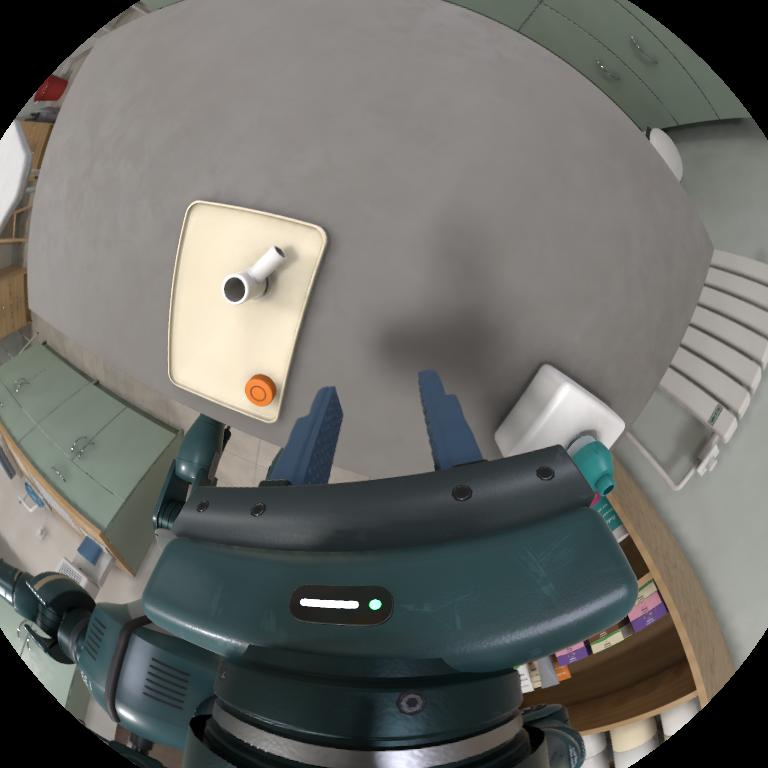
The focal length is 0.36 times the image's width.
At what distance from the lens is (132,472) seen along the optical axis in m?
0.940

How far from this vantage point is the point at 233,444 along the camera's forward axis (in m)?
1.413

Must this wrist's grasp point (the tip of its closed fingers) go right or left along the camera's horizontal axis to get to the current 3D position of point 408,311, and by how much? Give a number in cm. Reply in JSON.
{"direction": "right", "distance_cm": 2.6}

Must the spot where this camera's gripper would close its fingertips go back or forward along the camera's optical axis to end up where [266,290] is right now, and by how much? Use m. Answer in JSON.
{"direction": "forward", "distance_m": 0.075}

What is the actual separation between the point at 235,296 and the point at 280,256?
5.4 cm

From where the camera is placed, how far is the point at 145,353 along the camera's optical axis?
264 mm

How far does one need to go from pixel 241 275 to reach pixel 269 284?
41 mm

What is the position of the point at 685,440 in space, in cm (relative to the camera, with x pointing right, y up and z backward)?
(93.6, -17.5, -46.3)

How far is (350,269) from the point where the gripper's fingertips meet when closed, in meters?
0.137

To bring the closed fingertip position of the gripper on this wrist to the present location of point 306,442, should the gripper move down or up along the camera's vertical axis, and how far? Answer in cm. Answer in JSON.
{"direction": "down", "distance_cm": 1.8}

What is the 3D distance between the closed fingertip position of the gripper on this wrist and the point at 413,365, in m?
0.129

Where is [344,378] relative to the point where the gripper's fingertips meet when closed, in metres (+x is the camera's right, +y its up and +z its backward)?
(-0.038, 0.011, -0.129)

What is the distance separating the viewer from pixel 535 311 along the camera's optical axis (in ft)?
0.808

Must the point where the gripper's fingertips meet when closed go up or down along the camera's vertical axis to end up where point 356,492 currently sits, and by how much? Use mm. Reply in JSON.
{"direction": "down", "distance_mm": 20}

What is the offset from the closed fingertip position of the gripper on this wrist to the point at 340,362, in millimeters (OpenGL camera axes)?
(-41, 27, -121)

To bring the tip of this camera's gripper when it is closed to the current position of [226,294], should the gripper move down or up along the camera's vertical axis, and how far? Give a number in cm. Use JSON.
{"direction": "up", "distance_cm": 8.0}

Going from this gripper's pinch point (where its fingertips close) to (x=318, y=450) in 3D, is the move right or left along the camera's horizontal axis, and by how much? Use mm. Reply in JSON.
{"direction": "left", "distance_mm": 24}

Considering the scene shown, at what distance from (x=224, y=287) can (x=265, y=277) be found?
0.036 m

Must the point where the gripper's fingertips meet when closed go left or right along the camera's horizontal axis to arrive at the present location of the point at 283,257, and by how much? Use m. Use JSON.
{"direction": "left", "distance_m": 0.082}

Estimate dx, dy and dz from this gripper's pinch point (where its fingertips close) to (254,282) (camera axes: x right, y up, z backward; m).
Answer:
(-0.105, 0.091, -0.048)
